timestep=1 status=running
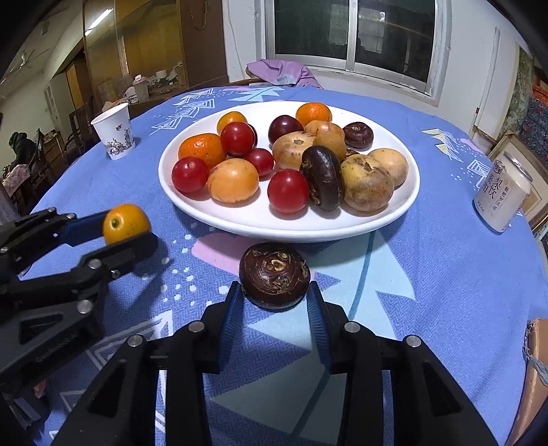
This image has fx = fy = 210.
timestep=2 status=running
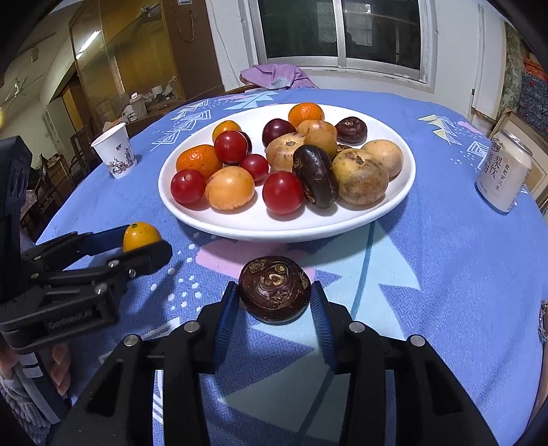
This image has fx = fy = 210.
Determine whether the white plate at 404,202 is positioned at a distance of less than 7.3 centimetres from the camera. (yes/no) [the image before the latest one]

no

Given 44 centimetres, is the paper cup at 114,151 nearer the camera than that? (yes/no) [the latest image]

yes

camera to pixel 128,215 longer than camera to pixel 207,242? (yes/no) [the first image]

no

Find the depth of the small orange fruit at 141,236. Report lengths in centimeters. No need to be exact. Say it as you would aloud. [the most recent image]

fourteen centimetres

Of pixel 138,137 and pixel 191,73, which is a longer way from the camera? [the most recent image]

pixel 191,73

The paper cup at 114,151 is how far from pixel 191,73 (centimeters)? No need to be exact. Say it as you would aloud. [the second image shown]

one hundred five centimetres

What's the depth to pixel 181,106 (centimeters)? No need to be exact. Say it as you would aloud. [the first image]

forty-one centimetres

